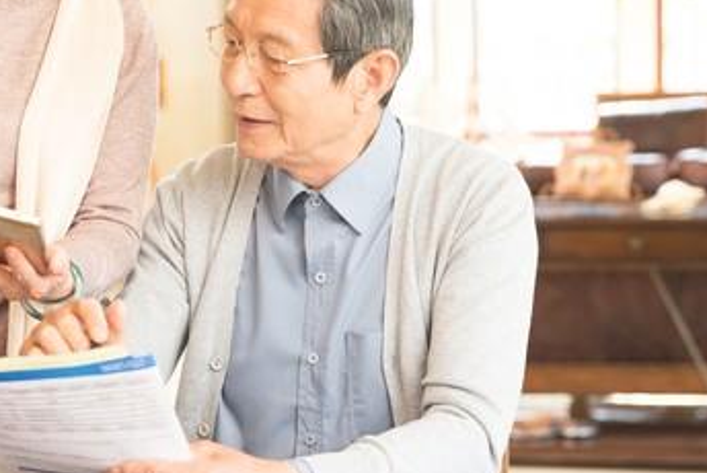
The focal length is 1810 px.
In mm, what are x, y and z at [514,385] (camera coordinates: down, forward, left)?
(166, 2034, -179)

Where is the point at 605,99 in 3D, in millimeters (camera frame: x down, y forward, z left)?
(-683, 9125, -1254)

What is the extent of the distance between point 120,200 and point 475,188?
16.9 inches

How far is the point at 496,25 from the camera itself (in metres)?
11.3

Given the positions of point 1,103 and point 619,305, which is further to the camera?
point 619,305

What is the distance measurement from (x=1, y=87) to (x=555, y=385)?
423cm

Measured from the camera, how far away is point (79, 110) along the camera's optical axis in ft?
7.05

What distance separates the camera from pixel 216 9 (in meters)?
11.2

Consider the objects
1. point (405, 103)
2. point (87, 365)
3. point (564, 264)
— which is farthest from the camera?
point (405, 103)

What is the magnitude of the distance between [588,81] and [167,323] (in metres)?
9.27

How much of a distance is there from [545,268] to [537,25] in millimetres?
5415

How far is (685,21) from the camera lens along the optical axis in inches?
431

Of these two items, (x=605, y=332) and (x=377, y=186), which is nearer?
(x=377, y=186)

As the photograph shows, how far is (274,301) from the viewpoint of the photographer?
213 cm

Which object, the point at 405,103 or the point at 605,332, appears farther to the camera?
the point at 405,103

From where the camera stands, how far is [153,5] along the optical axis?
440 inches

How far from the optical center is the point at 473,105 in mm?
10863

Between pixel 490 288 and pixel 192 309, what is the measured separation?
37 centimetres

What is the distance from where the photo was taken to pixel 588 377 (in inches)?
243

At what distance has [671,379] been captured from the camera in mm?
6183

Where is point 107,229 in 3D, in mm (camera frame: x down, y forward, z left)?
(-8, 2136, 290)

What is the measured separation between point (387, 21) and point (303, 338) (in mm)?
379

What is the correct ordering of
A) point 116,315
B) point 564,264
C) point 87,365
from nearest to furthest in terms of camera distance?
point 87,365 < point 116,315 < point 564,264
